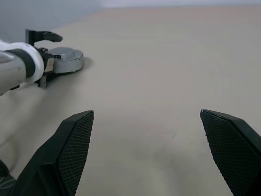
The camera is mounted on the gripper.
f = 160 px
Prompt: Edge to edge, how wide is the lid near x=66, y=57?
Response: About 5.9 cm across.

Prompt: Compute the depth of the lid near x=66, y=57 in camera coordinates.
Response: About 32.3 cm from the camera.

